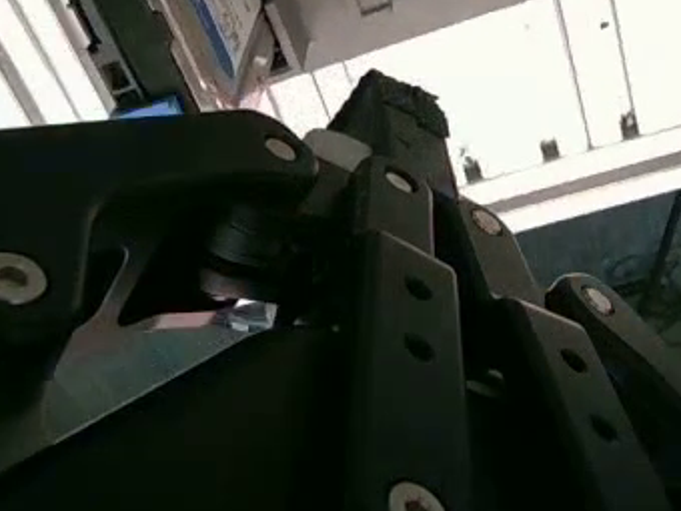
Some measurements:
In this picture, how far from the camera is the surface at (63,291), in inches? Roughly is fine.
Approximately 3 in.

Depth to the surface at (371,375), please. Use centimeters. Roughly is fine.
Maybe 8 cm.

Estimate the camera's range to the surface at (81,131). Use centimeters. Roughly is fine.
It's 10 cm away.

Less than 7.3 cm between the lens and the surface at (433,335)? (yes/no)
no

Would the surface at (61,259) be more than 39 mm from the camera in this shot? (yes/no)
yes

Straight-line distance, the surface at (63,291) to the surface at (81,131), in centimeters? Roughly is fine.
3 cm

